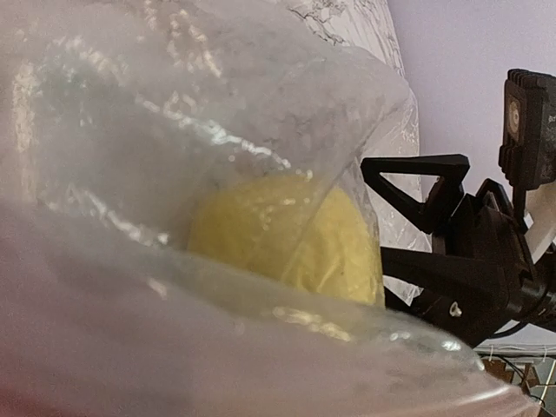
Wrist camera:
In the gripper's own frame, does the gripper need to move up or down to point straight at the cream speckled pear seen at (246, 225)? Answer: up
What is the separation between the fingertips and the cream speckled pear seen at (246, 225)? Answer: 5.2 centimetres
